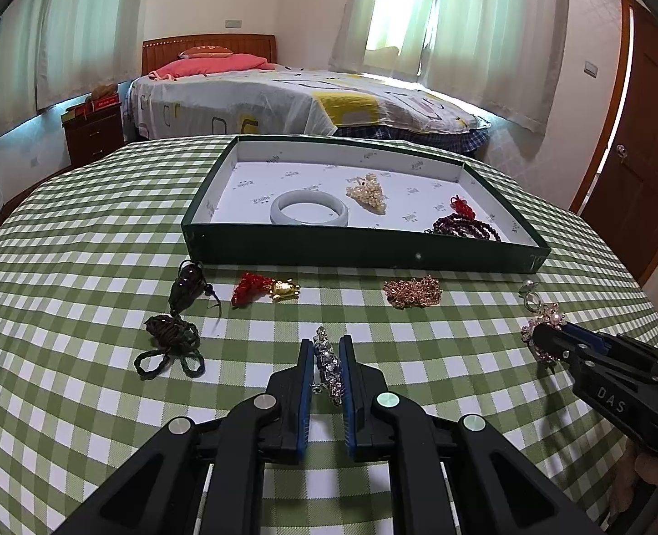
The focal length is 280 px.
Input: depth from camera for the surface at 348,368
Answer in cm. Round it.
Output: 9
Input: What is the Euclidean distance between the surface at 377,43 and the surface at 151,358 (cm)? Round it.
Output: 218
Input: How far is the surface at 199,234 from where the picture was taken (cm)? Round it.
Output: 17
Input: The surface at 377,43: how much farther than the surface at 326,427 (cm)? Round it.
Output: 136
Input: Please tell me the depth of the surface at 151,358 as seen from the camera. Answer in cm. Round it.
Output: 13
